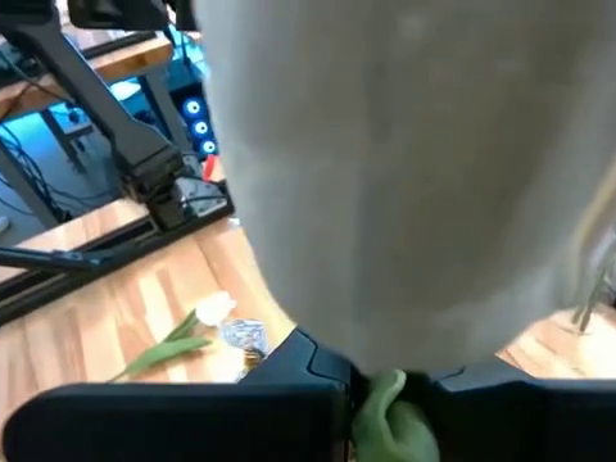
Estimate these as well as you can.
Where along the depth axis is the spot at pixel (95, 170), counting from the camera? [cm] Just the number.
192.5
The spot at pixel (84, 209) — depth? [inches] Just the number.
68.5
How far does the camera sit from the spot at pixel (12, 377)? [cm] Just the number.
52.7
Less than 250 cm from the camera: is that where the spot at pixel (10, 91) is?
Yes
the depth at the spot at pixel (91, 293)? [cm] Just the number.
60.9
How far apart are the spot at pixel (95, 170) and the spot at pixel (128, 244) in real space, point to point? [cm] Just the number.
148.4
